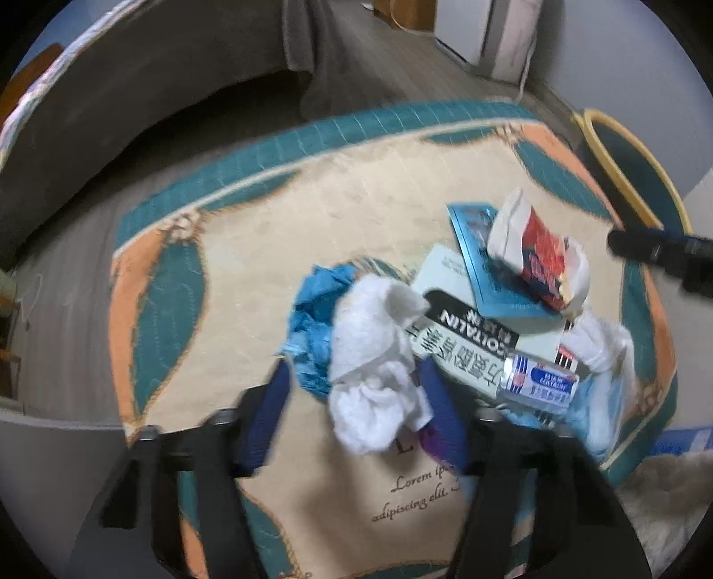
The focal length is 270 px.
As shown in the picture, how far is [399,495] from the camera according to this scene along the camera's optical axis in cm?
13.0

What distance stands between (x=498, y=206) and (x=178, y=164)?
29.70 inches

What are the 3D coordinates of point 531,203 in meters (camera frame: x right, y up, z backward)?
(0.152, 0.079, -0.194)

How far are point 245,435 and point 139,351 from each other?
0.545 ft

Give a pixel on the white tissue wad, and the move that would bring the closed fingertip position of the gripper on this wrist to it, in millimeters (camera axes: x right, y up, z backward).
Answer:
[374, 352], offset (8, 10, 15)

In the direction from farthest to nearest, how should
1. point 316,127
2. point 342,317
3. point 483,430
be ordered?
point 316,127 > point 342,317 > point 483,430

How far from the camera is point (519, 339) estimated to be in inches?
5.57

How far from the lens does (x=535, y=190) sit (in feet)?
0.649

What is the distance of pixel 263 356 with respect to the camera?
164 millimetres

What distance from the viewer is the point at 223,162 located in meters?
0.210

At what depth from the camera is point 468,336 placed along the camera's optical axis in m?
0.144

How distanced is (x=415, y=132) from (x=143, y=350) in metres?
0.297

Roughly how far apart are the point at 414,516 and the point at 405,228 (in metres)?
0.195

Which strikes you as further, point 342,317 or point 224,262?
point 224,262

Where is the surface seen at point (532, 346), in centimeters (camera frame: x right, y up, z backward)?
(10.6, -3.2, -13.9)

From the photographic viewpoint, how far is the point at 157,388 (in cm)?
15.3

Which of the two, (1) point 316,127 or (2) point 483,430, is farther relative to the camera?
(1) point 316,127

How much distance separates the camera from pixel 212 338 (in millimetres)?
168
